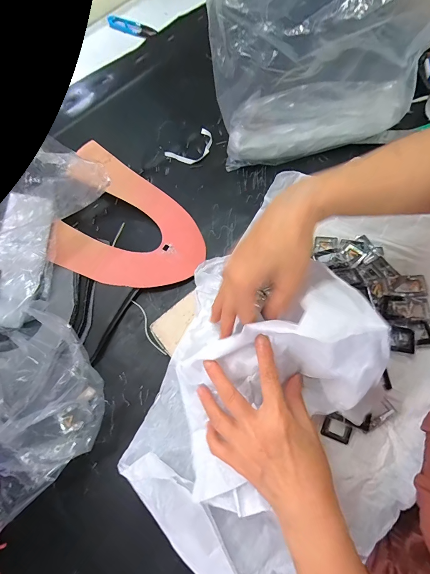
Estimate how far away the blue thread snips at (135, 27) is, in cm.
52.2
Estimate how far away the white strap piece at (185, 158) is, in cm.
50.5
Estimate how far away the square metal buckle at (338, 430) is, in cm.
31.7
